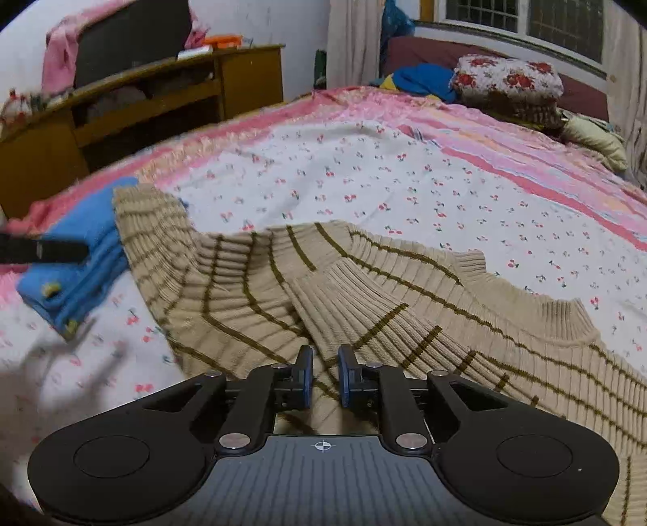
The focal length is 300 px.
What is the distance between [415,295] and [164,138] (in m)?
1.181

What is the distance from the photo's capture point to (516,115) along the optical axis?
45.59 inches

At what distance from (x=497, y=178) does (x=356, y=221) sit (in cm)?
29.1

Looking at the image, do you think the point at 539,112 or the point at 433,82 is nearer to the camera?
the point at 539,112

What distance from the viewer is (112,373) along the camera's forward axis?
188 millimetres

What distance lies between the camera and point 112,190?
1.096ft

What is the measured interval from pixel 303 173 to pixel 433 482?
37.2 cm

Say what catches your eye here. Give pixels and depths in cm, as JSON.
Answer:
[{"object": "cherry-print bedsheet", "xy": [364, 174], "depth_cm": 40.6}, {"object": "pink striped cover", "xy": [526, 134], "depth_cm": 72.2}, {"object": "beige ribbed sweater", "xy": [404, 308], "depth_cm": 19.4}, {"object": "wooden desk", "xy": [162, 93], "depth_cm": 86.6}]

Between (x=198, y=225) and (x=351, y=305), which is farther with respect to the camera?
(x=198, y=225)

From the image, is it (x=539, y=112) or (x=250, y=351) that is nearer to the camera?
(x=250, y=351)

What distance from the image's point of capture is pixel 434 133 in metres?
0.577

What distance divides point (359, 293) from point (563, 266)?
0.874 feet

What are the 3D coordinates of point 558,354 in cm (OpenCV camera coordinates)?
(18.1, 5.7, 17.7)

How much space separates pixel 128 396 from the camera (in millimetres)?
176

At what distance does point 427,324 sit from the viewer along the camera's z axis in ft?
0.610

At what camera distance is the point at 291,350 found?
181 mm

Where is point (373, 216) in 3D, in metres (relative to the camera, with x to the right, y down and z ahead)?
(0.052, -0.069, 0.320)

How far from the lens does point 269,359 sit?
17.4 cm
